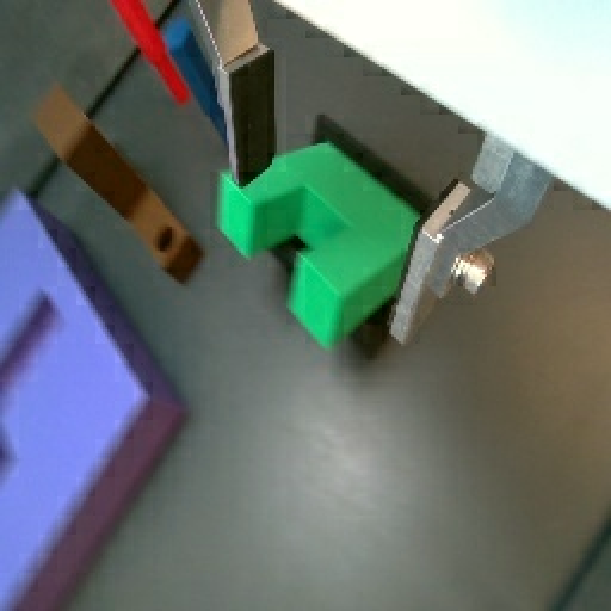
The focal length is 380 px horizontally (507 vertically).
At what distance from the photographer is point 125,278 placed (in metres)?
0.356

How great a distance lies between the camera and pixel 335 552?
0.800 ft

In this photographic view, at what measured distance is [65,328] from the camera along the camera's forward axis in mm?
290

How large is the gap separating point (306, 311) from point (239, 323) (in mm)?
112

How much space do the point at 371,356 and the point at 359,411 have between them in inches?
1.20

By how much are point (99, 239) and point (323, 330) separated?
286mm

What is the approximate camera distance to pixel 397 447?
249 mm

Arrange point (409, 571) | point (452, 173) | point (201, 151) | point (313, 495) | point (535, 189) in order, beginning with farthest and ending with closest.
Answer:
1. point (201, 151)
2. point (452, 173)
3. point (313, 495)
4. point (409, 571)
5. point (535, 189)

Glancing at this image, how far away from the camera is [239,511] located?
269 mm

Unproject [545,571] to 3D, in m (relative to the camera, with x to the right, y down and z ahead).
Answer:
(0.140, 0.112, 0.210)

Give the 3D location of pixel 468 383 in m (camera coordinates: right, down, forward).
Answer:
(0.113, 0.037, 0.247)

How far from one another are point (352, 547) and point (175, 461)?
14.3 centimetres

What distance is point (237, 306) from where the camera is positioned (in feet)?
1.026

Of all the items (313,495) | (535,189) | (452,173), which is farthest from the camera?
(452,173)

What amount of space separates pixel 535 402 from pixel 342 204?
154mm

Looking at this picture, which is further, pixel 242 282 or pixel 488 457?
pixel 242 282

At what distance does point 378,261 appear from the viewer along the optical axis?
21.3cm

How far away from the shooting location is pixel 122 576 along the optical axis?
0.921 feet

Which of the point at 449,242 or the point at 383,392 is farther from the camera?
the point at 383,392

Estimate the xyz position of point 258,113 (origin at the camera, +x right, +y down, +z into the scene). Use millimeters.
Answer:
(-16, -61, 155)

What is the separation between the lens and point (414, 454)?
245mm

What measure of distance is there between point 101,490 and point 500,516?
0.264m

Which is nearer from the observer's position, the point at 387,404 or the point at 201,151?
the point at 387,404
